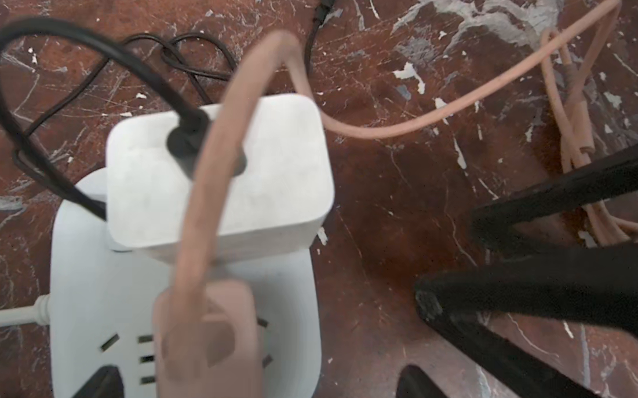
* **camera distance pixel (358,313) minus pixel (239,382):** 8.3 centimeters
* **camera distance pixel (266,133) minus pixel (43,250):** -6.9 centimeters
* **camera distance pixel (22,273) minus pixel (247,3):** -3.6 centimeters
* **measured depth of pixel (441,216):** 19.0 centimeters
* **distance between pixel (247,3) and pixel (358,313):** 15.4 centimeters
